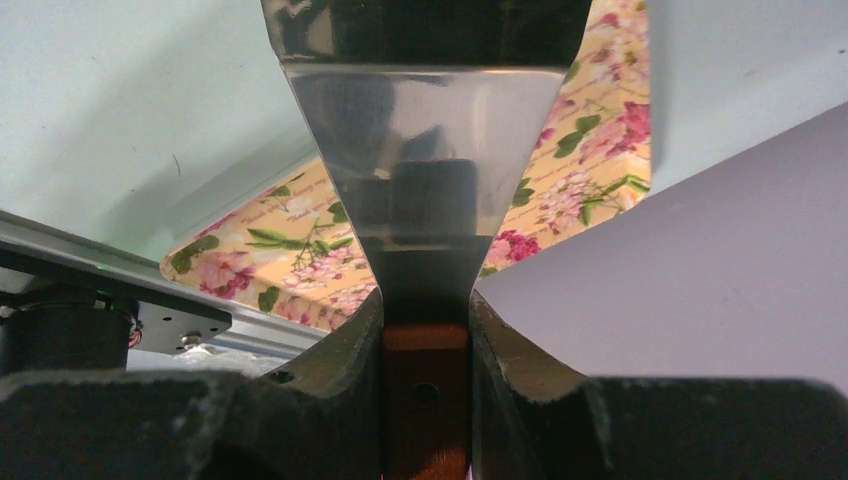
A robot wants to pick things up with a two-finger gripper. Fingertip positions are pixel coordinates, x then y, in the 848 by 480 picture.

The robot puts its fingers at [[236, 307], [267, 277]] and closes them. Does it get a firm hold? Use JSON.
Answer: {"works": true}

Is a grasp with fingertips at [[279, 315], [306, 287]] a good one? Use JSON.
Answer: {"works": false, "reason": "off_balance"}

